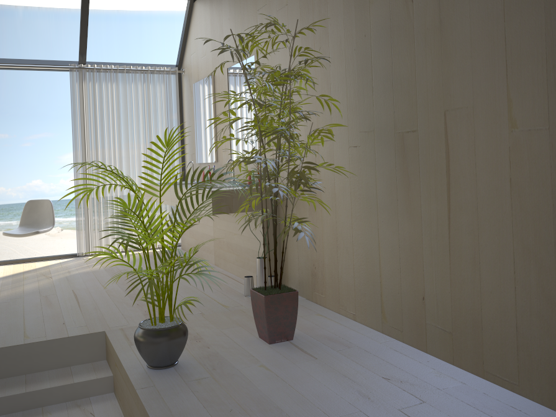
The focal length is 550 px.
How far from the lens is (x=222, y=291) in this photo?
4.23 meters

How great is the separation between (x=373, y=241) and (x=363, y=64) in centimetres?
99

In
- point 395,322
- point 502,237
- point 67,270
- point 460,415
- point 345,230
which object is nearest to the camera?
point 460,415

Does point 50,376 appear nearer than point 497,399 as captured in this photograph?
No

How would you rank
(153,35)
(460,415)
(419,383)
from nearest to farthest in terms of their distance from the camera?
(460,415) < (419,383) < (153,35)

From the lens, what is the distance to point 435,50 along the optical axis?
2.51 metres

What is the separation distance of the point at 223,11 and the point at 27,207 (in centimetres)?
281

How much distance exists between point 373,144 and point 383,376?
47.5 inches

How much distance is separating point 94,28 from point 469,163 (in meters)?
15.2

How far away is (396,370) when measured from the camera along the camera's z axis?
256 centimetres

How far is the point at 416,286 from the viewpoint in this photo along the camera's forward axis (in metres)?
2.79

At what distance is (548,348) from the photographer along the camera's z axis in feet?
6.94

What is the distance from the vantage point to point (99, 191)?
6010 millimetres

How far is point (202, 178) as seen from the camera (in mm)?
5402

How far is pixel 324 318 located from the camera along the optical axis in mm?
3412

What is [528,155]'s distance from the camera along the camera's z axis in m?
2.11

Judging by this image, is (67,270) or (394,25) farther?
(67,270)

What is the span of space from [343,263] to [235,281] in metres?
1.37

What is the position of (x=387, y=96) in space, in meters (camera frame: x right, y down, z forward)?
(0.58, -0.59, 2.86)

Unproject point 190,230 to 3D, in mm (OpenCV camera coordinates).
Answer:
(-948, 232, 5983)

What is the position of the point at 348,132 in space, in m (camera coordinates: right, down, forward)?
(0.42, -0.45, 3.23)

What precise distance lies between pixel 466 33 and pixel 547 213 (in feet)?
2.76

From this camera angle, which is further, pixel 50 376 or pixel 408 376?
pixel 50 376
